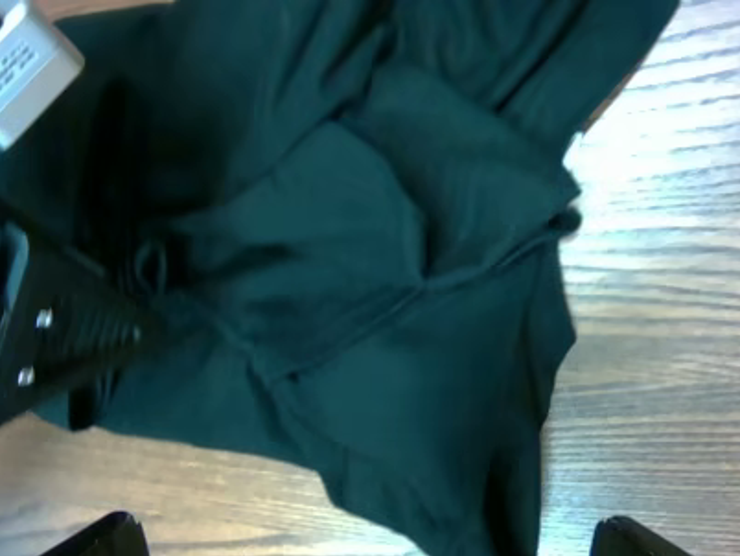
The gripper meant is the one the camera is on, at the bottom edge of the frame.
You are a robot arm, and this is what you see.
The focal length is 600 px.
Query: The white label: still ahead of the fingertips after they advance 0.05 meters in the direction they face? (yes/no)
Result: Yes.
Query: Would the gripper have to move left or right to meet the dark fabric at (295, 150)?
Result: Left.
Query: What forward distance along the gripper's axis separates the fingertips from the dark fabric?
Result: Approximately 0.197 meters.
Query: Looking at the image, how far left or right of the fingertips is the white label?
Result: 0.107 meters to the left.
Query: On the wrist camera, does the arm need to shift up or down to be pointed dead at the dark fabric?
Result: Up.
